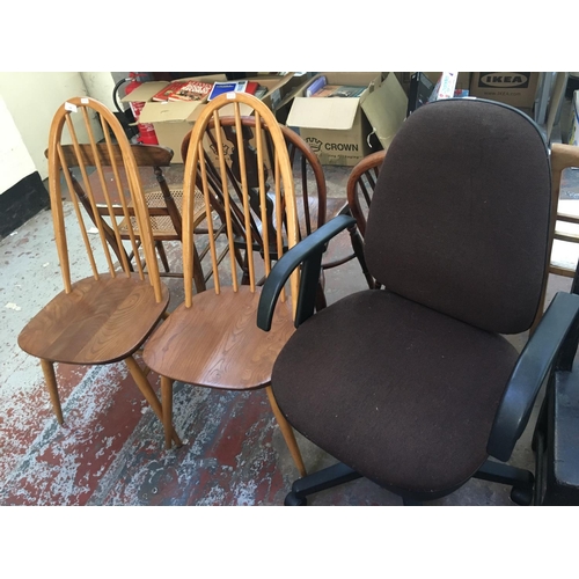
<question>Of pixel (133, 338) and pixel (385, 401), which has the smaller depth?</question>
<answer>pixel (385, 401)</answer>
<question>Of pixel (87, 306) and the brown upholstered backrest, which has the smaller depth?</question>
<answer>the brown upholstered backrest</answer>
<question>The brown upholstered backrest seen at (464, 213) is how far from pixel (133, 338)?</question>
<answer>0.89 m</answer>
<question>What distance separates pixel (87, 306) from pixel (385, 401)?</question>
<answer>0.92 m</answer>
<question>camera to pixel (463, 391) distance pls</question>
<answer>1.32 m</answer>
